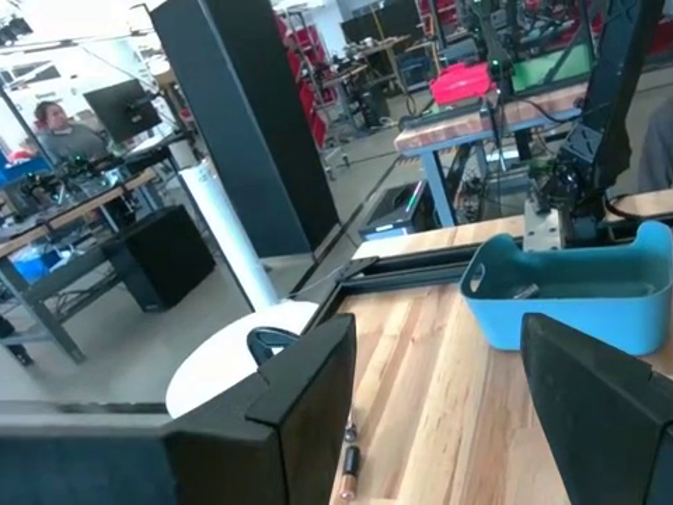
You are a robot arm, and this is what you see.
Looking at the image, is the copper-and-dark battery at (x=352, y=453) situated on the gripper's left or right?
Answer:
left
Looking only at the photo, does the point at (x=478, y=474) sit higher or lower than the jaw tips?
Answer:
lower
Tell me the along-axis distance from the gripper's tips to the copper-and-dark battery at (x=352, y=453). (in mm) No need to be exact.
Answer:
240
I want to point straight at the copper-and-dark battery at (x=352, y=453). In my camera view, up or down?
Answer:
down
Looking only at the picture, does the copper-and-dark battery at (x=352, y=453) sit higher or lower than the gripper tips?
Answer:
lower
